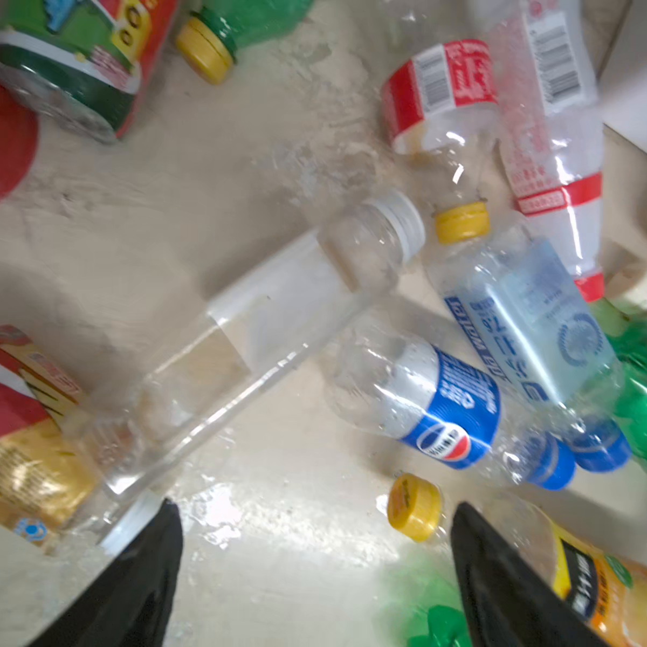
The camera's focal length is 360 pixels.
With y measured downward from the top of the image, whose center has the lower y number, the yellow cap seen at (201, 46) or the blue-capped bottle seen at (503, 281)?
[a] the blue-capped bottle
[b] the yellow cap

b

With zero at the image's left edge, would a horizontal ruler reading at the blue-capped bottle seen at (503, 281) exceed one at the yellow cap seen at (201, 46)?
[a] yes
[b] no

a

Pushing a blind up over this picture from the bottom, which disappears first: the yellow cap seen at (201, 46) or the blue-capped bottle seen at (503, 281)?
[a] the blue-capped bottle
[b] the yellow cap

a

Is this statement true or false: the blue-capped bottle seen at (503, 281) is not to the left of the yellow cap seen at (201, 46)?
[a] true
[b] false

a

